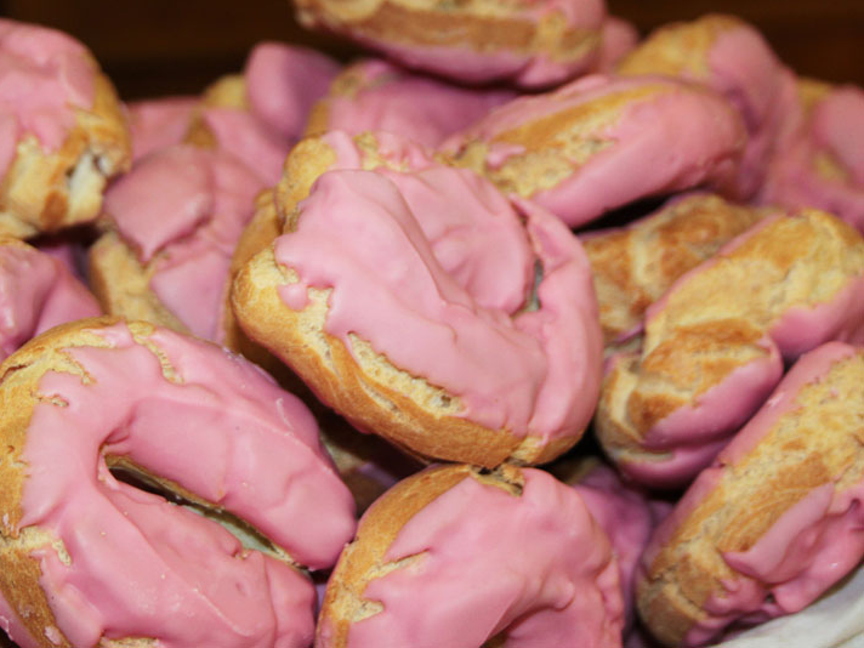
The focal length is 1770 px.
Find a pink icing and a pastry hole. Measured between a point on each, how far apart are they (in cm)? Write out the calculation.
Pink icing: pixel (454, 291), depth ~ 37.1 cm
Pastry hole: pixel (191, 505), depth ~ 36.6 cm
Offset across the image ~ 7.0 cm
Depth offset = 37.1 - 36.6 = 0.5 cm
Straight-line distance = sqrt(offset across the image**2 + depth offset**2) = sqrt(7.0**2 + 0.5**2) = 7.0 cm
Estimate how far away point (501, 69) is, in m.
0.47
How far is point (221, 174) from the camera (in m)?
0.45
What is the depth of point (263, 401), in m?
0.36
